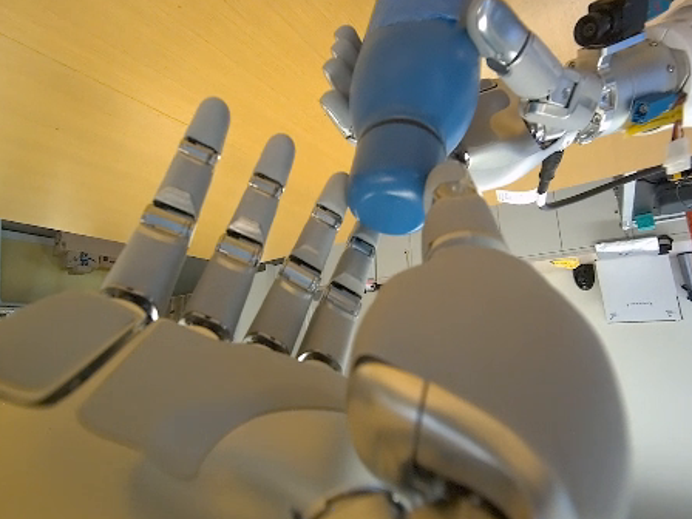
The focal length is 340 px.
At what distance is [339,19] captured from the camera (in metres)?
0.509

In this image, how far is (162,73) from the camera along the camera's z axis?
0.569 meters

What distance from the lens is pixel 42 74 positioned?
53.8 centimetres

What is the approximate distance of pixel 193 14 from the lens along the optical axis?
476 millimetres

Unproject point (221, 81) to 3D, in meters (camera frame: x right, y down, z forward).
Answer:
(-0.226, -0.296, 0.602)

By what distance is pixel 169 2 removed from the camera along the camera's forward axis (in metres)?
0.454

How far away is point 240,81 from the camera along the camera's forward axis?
0.606m

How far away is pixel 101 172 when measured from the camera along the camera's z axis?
868 millimetres

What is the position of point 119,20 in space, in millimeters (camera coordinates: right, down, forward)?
(-327, -317, 469)

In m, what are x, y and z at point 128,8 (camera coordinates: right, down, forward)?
(-0.303, -0.322, 0.454)

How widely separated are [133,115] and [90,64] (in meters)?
0.131

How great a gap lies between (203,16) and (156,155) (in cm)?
42.1

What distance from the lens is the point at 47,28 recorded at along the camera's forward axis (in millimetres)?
459

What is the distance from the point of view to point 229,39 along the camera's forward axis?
1.715 ft
